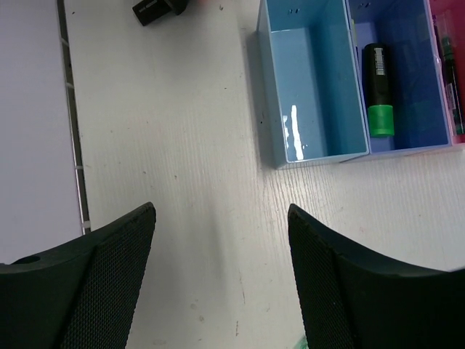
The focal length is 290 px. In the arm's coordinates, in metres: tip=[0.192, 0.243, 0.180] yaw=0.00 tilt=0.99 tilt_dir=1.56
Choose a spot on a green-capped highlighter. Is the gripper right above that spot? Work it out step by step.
Green-capped highlighter: at (378, 91)
Where the gripper would land: (224, 209)
Offset right in the picture ~ 0.166 m
Offset up in the picture ~ 0.127 m
Picture right, in the arm's axes = (cos(yaw), sin(yaw)) = (cos(0.00), sin(0.00)) = (1.000, 0.000)
Picture up, in the arm's axes = (-sin(yaw), cos(yaw)) = (0.000, 1.000)
Move = offset right * picture right + offset up * picture up = 0.166 * (1.000, 0.000) + 0.127 * (0.000, 1.000) = (0.166, 0.127) m
Target = tip + move = (0.192, 0.243) + (0.166, 0.127) = (0.358, 0.370) m
Distance to move = sqrt(0.166**2 + 0.127**2) = 0.209 m
Lined up (within 0.02 m)? 0.209 >= 0.02, so no
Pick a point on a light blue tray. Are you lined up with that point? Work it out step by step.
Light blue tray: at (305, 73)
Where the gripper would land: (224, 209)
Offset right in the picture ~ 0.091 m
Offset up in the picture ~ 0.154 m
Picture right, in the arm's axes = (cos(yaw), sin(yaw)) = (cos(0.00), sin(0.00)) = (1.000, 0.000)
Picture up, in the arm's axes = (-sin(yaw), cos(yaw)) = (0.000, 1.000)
Move = offset right * picture right + offset up * picture up = 0.091 * (1.000, 0.000) + 0.154 * (0.000, 1.000) = (0.091, 0.154) m
Target = tip + move = (0.192, 0.243) + (0.091, 0.154) = (0.283, 0.397) m
Distance to move = sqrt(0.091**2 + 0.154**2) = 0.179 m
Lined up (within 0.02 m)? 0.179 >= 0.02, so no
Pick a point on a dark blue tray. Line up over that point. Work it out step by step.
Dark blue tray: at (414, 65)
Where the gripper would land: (224, 209)
Offset right in the picture ~ 0.189 m
Offset up in the picture ~ 0.142 m
Picture right, in the arm's axes = (cos(yaw), sin(yaw)) = (cos(0.00), sin(0.00)) = (1.000, 0.000)
Picture up, in the arm's axes = (-sin(yaw), cos(yaw)) = (0.000, 1.000)
Move = offset right * picture right + offset up * picture up = 0.189 * (1.000, 0.000) + 0.142 * (0.000, 1.000) = (0.189, 0.142) m
Target = tip + move = (0.192, 0.243) + (0.189, 0.142) = (0.381, 0.385) m
Distance to move = sqrt(0.189**2 + 0.142**2) = 0.236 m
Lined up to begin with (within 0.02 m)? 0.236 >= 0.02, so no
